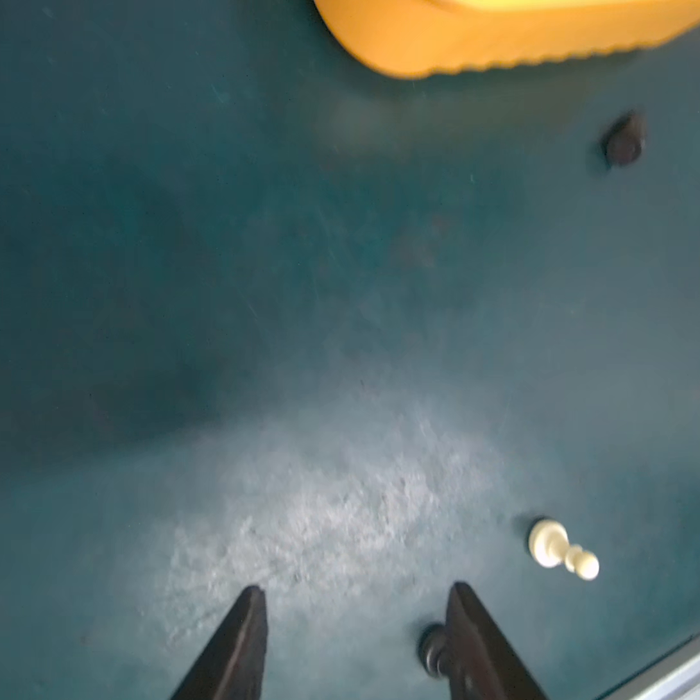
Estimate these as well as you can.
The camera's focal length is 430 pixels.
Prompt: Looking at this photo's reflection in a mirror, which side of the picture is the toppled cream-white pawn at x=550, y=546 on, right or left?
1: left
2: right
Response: 1

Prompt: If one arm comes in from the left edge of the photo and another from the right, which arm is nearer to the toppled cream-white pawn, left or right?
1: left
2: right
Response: 2

